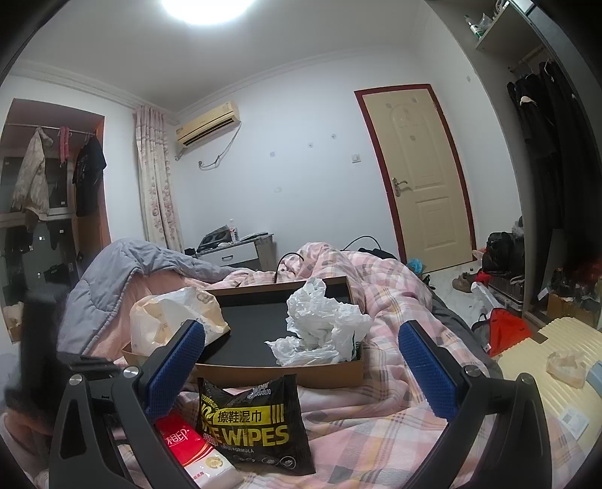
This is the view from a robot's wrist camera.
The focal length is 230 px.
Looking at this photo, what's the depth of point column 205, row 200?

About 238.9 centimetres

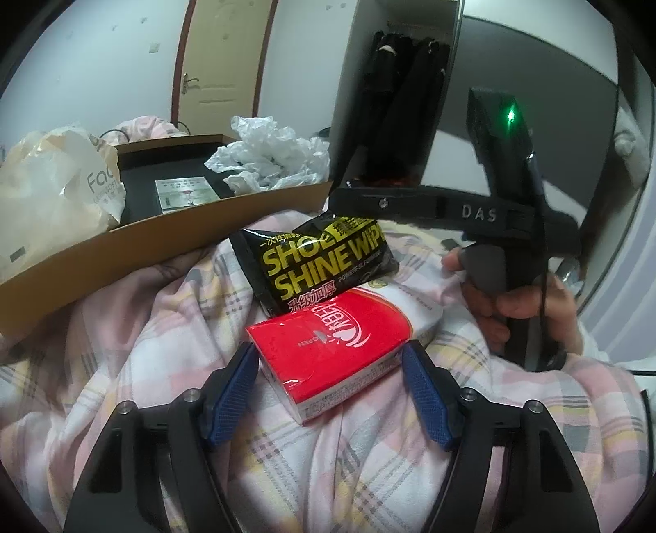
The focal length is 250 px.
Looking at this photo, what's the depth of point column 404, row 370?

About 10.9 centimetres

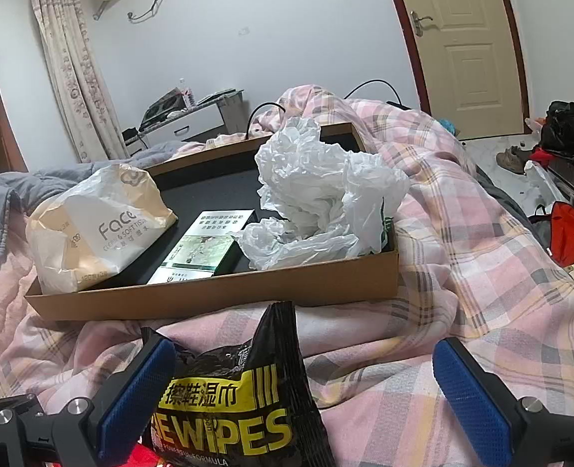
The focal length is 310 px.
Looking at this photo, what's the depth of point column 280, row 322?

About 11.1 centimetres

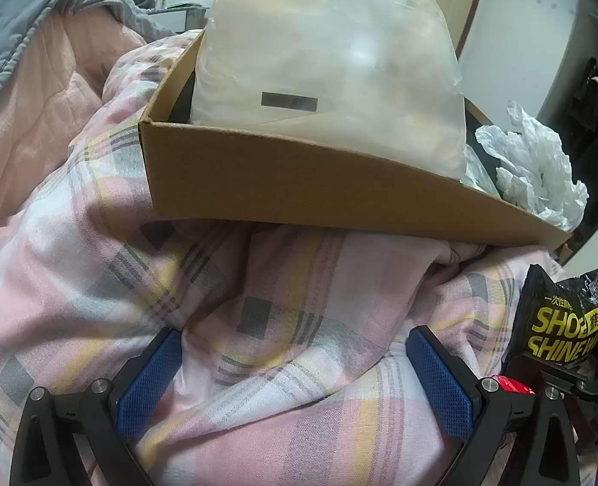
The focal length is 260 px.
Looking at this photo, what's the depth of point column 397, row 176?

About 7.1 centimetres

